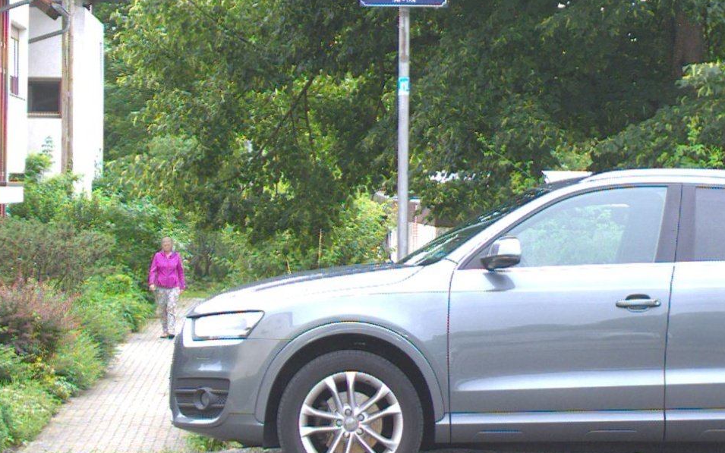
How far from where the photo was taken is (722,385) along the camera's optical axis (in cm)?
1237

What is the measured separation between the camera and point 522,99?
18.1 metres

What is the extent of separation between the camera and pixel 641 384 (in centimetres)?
1236

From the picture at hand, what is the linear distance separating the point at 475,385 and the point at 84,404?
16.7 meters

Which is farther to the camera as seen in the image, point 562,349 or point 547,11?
point 547,11

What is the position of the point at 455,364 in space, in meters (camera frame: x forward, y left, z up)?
(12.36, -0.44, -0.65)

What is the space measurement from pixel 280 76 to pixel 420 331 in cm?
833

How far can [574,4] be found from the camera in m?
18.4

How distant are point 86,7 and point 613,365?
48.5 m

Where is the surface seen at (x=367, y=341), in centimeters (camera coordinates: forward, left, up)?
(1256, -2, -55)

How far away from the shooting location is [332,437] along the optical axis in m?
12.4

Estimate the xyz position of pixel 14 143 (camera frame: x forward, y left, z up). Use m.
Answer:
(50.10, 6.71, 1.58)

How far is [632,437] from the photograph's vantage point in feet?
40.5

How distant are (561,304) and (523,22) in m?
6.33

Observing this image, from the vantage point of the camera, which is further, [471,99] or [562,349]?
[471,99]

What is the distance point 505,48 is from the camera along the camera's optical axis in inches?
721

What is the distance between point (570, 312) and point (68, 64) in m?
50.9

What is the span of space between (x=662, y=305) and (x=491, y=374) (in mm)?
878

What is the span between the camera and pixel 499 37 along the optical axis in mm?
18407

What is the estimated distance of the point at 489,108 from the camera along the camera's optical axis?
18.1m
